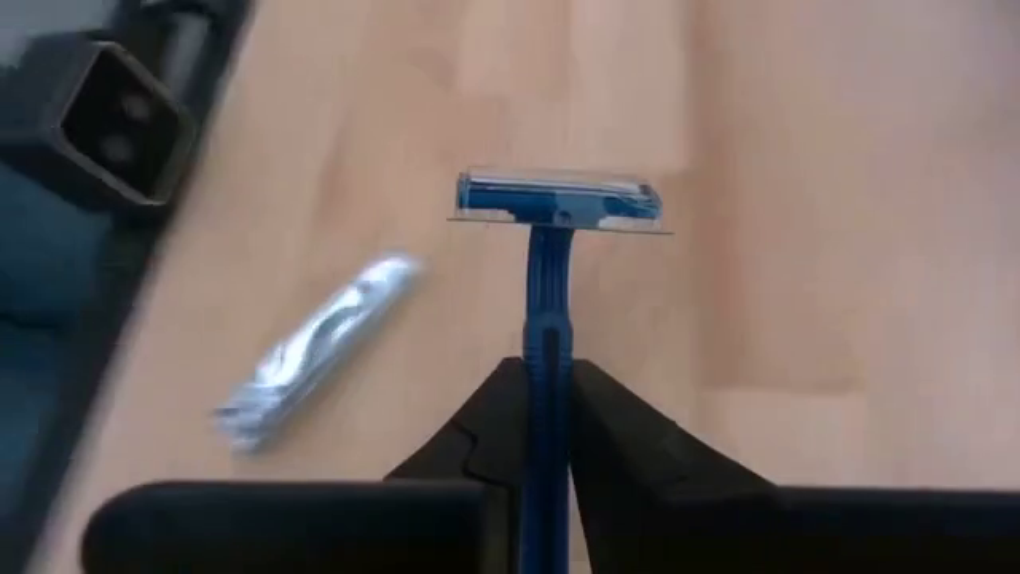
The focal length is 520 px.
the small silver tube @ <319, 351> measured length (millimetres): 78
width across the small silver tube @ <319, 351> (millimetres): 17
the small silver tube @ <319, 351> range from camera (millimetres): 163
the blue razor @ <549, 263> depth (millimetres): 101
